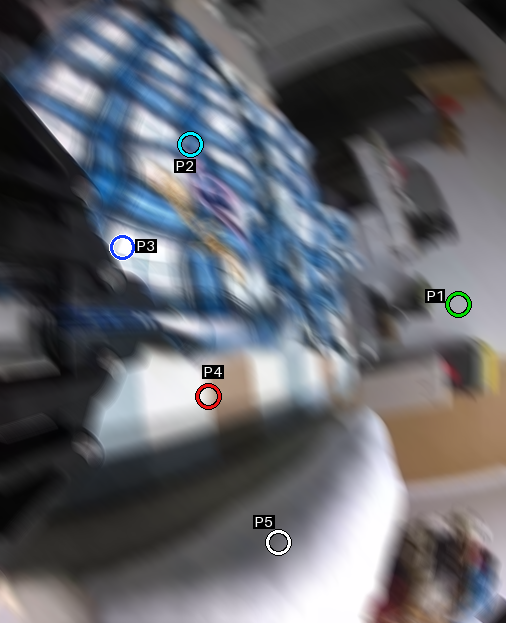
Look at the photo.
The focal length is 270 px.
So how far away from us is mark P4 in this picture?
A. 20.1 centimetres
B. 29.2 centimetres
A
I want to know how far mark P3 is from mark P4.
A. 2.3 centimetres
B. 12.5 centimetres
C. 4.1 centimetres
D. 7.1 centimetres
B
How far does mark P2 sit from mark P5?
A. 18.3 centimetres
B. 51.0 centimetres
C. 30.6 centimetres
C
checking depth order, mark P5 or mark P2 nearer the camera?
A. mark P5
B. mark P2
A
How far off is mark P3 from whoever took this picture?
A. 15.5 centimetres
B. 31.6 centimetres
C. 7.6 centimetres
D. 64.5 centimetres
A
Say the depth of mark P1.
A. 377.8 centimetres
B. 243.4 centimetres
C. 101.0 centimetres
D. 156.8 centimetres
D
